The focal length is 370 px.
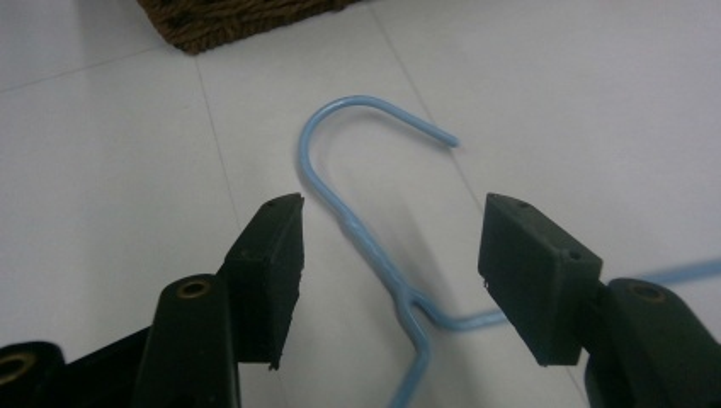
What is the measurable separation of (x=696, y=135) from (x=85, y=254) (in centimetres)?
25.6

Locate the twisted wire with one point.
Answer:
(366, 242)

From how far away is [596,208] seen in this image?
145 millimetres

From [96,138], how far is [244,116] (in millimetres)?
67

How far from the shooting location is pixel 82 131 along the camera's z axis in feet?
0.542

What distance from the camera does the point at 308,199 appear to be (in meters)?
0.150

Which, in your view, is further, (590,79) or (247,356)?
(590,79)

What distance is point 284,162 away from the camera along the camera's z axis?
0.514ft

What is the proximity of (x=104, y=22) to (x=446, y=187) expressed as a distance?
0.629 feet

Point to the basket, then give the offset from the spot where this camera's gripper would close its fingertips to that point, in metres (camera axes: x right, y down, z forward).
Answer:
[230,19], offset (-0.069, -0.092, 0.058)

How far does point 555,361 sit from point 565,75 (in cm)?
14.3

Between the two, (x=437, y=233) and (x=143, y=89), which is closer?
(x=437, y=233)

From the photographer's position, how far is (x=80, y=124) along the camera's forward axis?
167 mm

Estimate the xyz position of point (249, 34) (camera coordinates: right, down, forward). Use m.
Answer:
(-0.055, -0.083, 0.182)

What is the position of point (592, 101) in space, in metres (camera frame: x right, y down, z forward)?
(0.104, -0.046, 0.164)

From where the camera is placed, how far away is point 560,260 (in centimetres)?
6.8

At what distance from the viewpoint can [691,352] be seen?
52 millimetres

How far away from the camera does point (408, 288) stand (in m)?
0.134

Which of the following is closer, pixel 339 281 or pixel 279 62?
pixel 339 281
